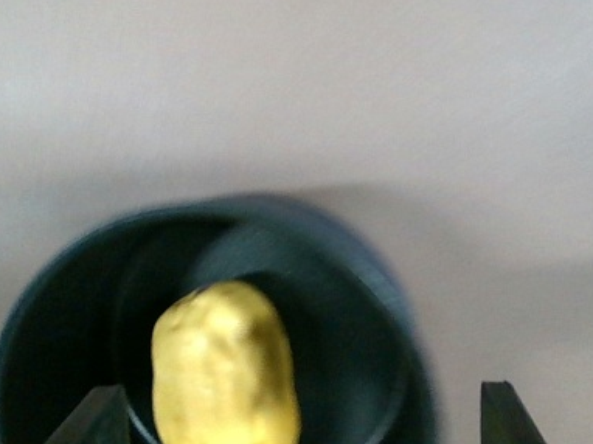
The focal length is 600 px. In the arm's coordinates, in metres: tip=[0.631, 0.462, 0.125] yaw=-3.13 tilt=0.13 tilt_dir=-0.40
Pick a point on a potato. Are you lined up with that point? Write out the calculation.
Potato: at (222, 381)
Going straight down, the gripper lands at: (347, 290)
Gap right in the image ≈ -0.043 m
Gap up in the image ≈ -0.023 m
Image right, in the arm's axes = (cos(yaw), sin(yaw)) = (cos(-3.13), sin(-3.13)) = (-1.000, -0.012)
Image up, in the arm's axes = (-sin(yaw), cos(yaw)) = (0.012, -1.000)
Move = gap right × image right + gap up × image up = -0.043 × (-1.000, -0.012) + (-0.023) × (0.012, -1.000) = (0.043, 0.024) m
Target = tip + move = (0.631, 0.462) + (0.043, 0.024) = (0.674, 0.486) m
Distance to move = √(0.043² + 0.024²) = 0.049 m
Lined up (within 0.02 m)? 0.049 ≥ 0.02, so no
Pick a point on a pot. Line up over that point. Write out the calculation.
Pot: at (356, 419)
Going straight down, the gripper lands at: (347, 290)
Gap right in the image ≈ 0.003 m
Gap up in the image ≈ -0.062 m
Image right, in the arm's axes = (cos(yaw), sin(yaw)) = (cos(-3.13), sin(-3.13)) = (-1.000, -0.012)
Image up, in the arm's axes = (-sin(yaw), cos(yaw)) = (0.012, -1.000)
Move = gap right × image right + gap up × image up = 0.003 × (-1.000, -0.012) + (-0.062) × (0.012, -1.000) = (-0.004, 0.062) m
Target = tip + move = (0.631, 0.462) + (-0.004, 0.062) = (0.627, 0.524) m
Distance to move = √((-0.004)² + 0.062²) = 0.062 m
Lined up already (within 0.02 m)? 0.062 ≥ 0.02, so no
